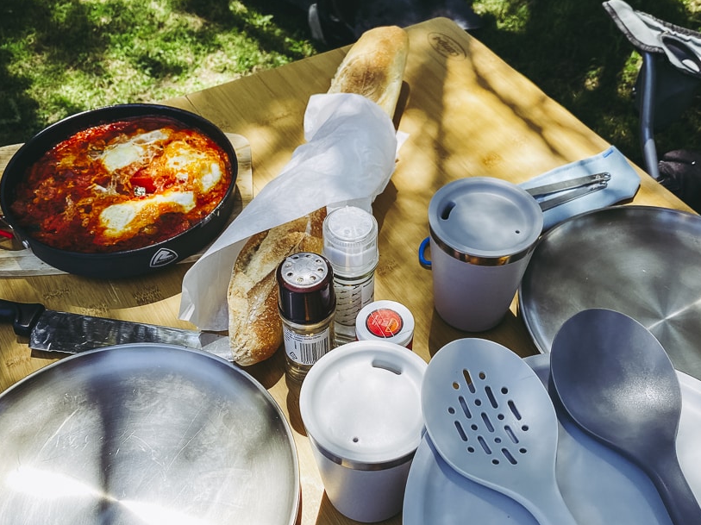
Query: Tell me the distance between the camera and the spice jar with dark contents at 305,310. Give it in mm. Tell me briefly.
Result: Looks like 672 millimetres.
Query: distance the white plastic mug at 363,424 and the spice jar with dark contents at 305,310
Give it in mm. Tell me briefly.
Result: Around 104 millimetres.
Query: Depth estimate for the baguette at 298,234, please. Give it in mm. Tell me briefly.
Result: About 813 millimetres from the camera.
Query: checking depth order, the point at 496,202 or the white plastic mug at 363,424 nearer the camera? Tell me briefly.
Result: That's the white plastic mug at 363,424.
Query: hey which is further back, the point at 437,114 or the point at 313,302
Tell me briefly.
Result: I think the point at 437,114.
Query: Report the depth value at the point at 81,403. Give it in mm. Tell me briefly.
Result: Approximately 727 millimetres.
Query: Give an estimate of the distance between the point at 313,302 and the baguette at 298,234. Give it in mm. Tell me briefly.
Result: I get 158 millimetres.
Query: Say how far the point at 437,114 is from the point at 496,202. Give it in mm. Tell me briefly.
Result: Close to 322 millimetres.
